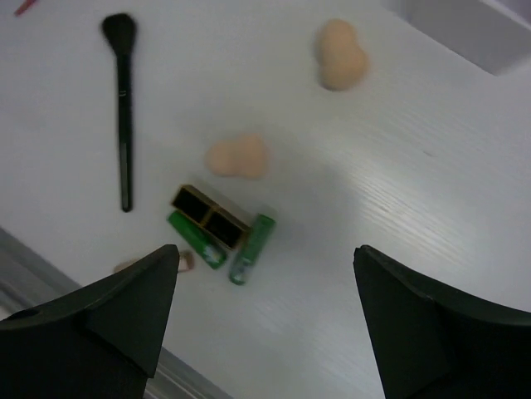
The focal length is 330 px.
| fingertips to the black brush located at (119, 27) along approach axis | 25.0 cm |
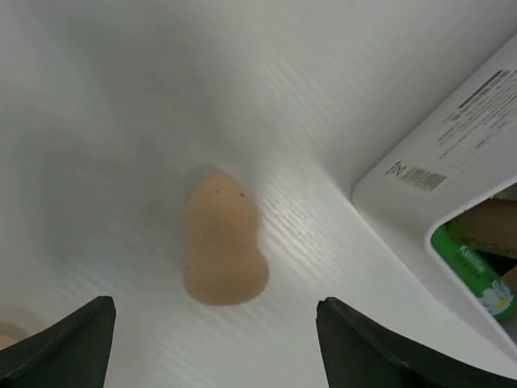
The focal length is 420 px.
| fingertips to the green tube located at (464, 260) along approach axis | 2.7 cm |
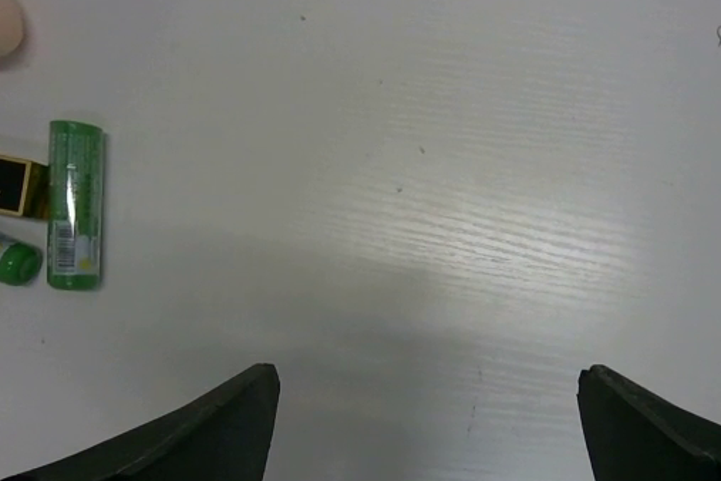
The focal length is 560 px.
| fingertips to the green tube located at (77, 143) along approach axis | 11.1 cm |
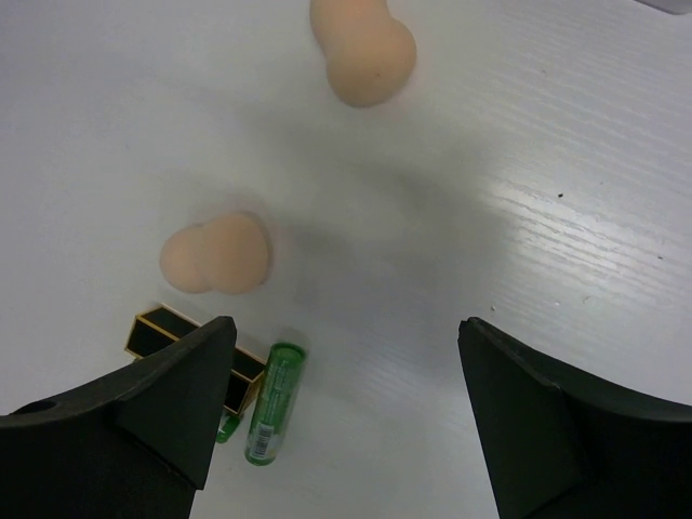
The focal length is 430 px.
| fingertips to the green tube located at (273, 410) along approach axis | 0.7 cm |
